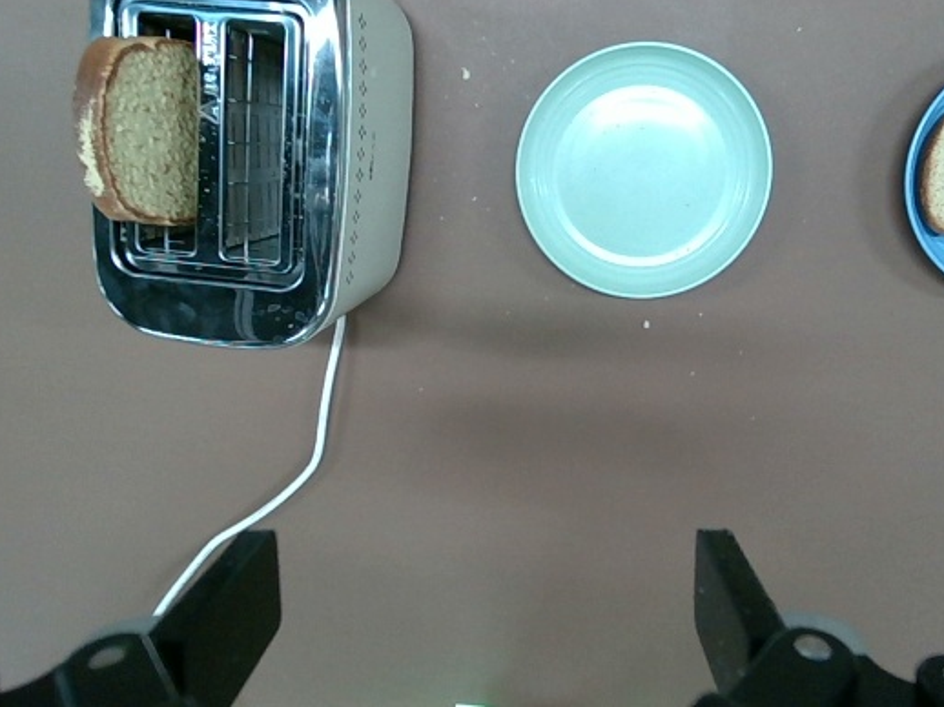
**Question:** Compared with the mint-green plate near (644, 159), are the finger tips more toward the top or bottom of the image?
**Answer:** Bottom

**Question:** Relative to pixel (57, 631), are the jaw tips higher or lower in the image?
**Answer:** Higher

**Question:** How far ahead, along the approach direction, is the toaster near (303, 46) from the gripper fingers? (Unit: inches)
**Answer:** 9.7 in

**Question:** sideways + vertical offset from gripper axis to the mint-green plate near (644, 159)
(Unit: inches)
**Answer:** Right by 3.8 in, up by 4.7 in

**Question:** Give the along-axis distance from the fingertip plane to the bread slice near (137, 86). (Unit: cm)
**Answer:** 23.1 cm

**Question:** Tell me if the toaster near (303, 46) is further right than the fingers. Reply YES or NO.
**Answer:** NO

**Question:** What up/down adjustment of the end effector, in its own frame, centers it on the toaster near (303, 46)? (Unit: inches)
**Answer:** Up by 6.7 in

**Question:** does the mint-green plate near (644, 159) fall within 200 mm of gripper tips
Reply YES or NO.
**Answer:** NO

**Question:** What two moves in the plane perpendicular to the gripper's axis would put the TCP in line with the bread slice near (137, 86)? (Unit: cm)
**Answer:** Left by 20.6 cm, up by 14.6 cm

